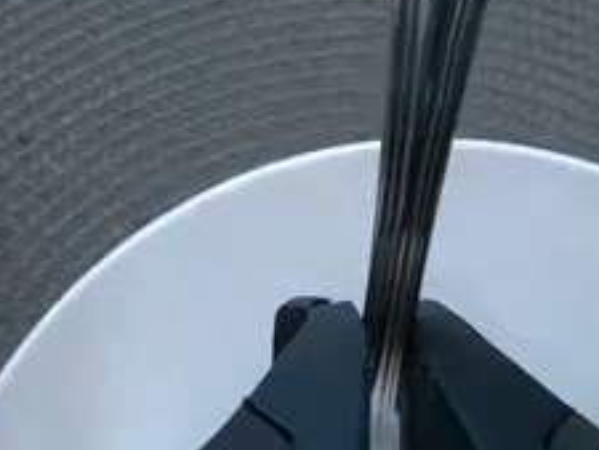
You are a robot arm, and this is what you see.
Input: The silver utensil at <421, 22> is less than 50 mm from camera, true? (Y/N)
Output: N
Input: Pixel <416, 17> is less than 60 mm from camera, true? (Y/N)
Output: N
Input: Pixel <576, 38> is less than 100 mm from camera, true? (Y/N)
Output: N
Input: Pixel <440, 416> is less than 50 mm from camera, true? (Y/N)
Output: N
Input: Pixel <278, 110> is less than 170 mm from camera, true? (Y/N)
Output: N
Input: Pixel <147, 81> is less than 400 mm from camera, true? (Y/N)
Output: Y
